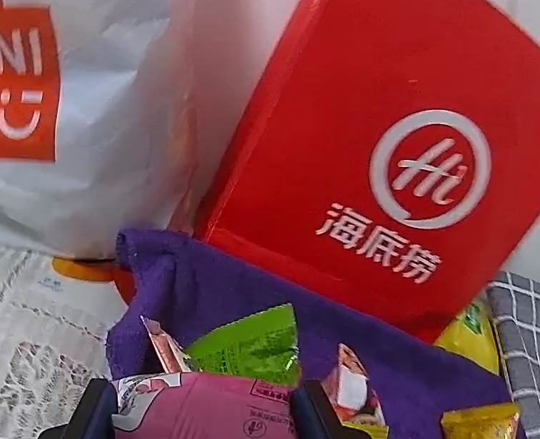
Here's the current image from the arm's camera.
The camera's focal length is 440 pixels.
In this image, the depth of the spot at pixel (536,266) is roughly 478mm.
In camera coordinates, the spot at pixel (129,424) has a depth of 92mm.
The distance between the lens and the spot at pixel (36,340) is 203mm.
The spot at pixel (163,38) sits 197mm from the camera.
